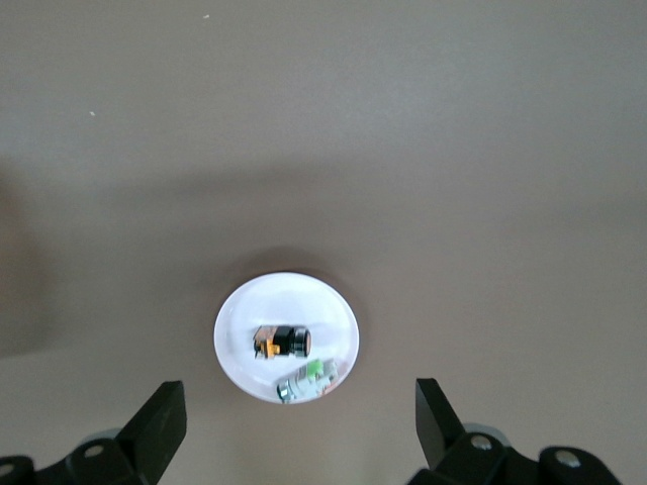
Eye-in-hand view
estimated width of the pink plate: 186 millimeters
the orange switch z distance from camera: 478 millimeters
